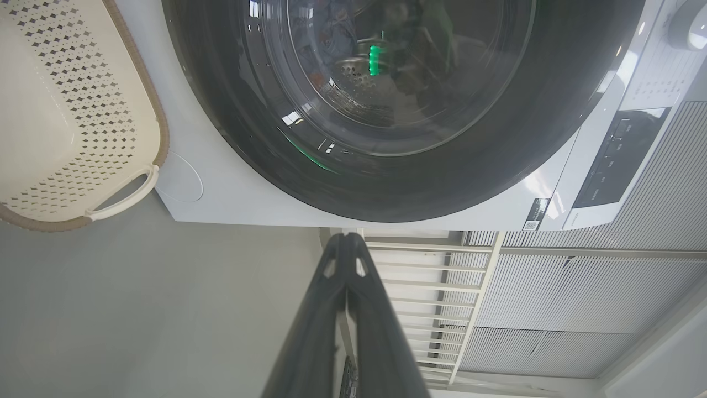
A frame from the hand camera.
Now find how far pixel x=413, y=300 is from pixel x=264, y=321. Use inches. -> Roughly 41.0 inches in a straight line.
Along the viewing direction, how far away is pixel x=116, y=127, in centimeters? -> 37.3 centimeters from the camera.
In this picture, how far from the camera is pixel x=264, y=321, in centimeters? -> About 93.6 centimeters.
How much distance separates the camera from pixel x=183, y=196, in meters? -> Estimated at 0.493 meters.
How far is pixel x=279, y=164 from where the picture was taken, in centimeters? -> Maybe 36.8 centimeters.
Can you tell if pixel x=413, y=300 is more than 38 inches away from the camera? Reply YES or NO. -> YES.
